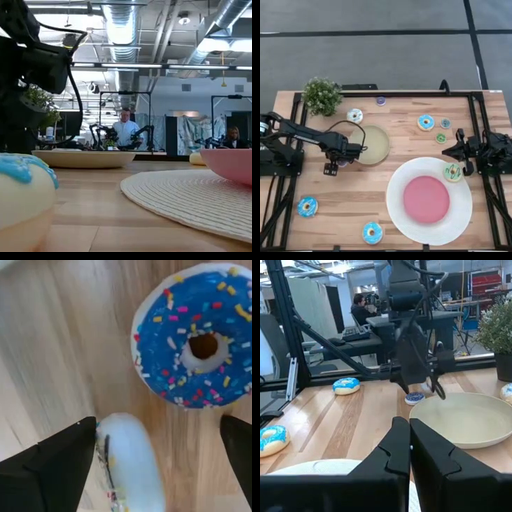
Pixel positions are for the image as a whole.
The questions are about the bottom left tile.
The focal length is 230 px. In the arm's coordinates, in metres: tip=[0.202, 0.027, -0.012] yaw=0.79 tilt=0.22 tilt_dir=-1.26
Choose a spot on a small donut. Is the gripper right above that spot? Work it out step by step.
Small donut: at (128, 463)
Going straight down, the gripper lands at: (162, 423)
Gap right in the image ≈ -0.014 m
Gap up in the image ≈ -0.006 m
Image right, in the arm's axes = (cos(yaw), sin(yaw)) = (cos(0.79), sin(0.79)) = (0.704, 0.710)
Image up, in the arm's axes = (-sin(yaw), cos(yaw)) = (-0.710, 0.704)
Move = gap right × image right + gap up × image up = -0.014 × (0.704, 0.710) + (-0.006) × (-0.710, 0.704) = (-0.006, -0.014) m
Goal = tip + move = (0.202, 0.027) + (-0.006, -0.014) = (0.196, 0.013) m
Distance to move = √((-0.006)² + (-0.014)²) = 0.015 m
Lined up (within 0.02 m)? 0.015 < 0.02, so yes
